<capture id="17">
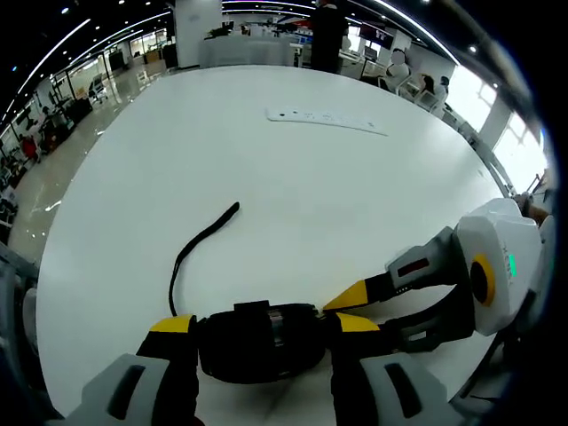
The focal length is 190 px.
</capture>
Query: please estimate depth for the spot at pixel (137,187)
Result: 22.2 cm
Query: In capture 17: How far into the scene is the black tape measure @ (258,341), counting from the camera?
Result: 7.9 cm
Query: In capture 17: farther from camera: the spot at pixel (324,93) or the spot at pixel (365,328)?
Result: The spot at pixel (324,93)
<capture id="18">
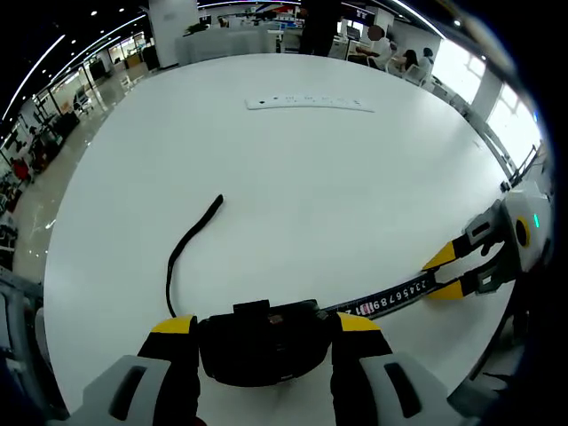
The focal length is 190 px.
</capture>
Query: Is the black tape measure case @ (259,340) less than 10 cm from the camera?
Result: Yes
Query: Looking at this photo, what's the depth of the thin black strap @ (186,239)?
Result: 19.0 cm
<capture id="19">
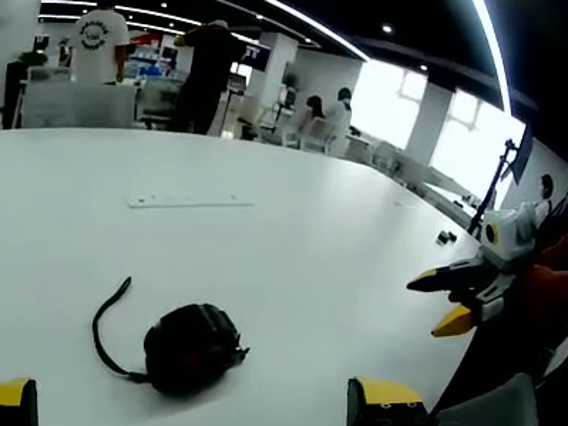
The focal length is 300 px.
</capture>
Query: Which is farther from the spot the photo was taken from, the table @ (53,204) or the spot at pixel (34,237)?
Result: The table @ (53,204)
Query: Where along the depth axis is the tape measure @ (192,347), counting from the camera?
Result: 22.3 cm
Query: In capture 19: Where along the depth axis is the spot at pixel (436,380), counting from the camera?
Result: 40.0 cm
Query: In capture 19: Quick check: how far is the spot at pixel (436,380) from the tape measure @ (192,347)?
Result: 41.4 cm
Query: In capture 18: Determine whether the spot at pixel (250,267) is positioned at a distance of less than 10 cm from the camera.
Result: No
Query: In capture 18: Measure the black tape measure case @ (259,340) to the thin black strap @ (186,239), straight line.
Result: 14.9 cm
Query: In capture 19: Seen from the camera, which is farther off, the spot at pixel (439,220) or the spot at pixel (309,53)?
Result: The spot at pixel (309,53)
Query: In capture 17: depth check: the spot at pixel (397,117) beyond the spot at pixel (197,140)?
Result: Yes
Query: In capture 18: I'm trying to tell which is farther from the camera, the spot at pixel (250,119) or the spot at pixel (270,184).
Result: The spot at pixel (250,119)
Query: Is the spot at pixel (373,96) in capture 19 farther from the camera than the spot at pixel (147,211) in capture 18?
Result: Yes
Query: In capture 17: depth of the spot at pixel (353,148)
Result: 30.5 cm
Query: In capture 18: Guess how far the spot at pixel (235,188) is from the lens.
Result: 22.5 cm
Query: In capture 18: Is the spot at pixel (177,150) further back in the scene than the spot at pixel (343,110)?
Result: No
